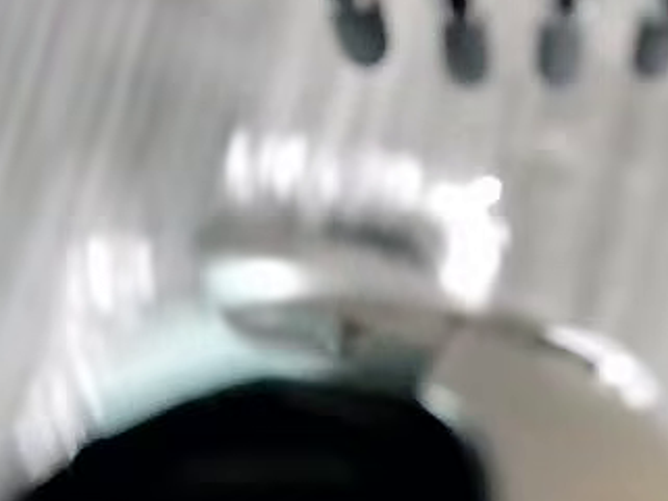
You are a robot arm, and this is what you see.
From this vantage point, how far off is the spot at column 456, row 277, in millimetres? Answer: 594 mm
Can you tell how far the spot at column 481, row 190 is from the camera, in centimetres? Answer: 58.0 cm
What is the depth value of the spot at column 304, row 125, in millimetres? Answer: 575 mm
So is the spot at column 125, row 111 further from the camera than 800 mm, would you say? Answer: no
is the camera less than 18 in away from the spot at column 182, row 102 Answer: no
